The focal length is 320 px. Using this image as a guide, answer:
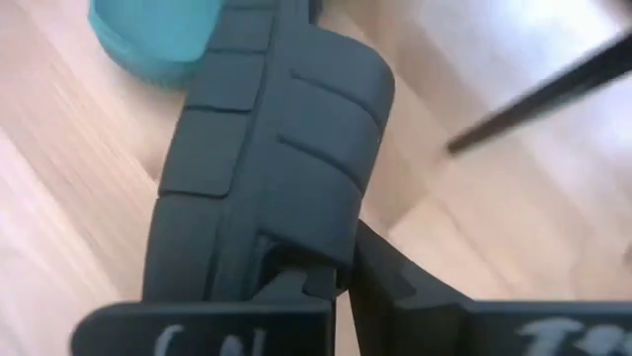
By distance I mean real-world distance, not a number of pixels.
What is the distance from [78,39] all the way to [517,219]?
1.113 feet

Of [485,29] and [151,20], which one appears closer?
[151,20]

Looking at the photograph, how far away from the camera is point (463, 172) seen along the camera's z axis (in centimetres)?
24.8

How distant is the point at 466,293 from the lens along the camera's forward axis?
220 millimetres

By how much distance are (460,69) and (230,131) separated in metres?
0.26

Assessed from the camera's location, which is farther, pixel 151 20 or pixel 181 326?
pixel 151 20

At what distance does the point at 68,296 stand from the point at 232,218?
15.7cm

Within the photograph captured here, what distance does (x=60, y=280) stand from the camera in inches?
6.82

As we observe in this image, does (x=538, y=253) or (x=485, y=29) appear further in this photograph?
(x=485, y=29)

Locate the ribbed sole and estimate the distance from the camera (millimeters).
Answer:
(268, 148), 85 millimeters

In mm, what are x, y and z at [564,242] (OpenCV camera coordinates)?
(194, 52, 248)

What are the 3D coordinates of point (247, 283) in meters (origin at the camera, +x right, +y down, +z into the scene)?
(-0.016, 0.025, 0.075)

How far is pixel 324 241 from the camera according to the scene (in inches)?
3.12

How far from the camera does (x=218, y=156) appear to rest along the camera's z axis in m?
0.08

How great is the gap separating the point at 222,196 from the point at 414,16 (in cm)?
27.5

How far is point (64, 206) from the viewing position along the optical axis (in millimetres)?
183

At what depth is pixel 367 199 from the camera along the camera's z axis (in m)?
0.22

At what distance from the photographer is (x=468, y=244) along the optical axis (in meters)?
0.23
